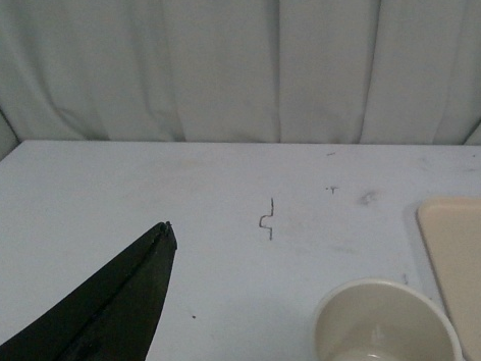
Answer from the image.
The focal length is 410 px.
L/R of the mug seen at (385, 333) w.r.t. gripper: Right
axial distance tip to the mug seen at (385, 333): 120 mm
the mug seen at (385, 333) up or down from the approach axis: Down
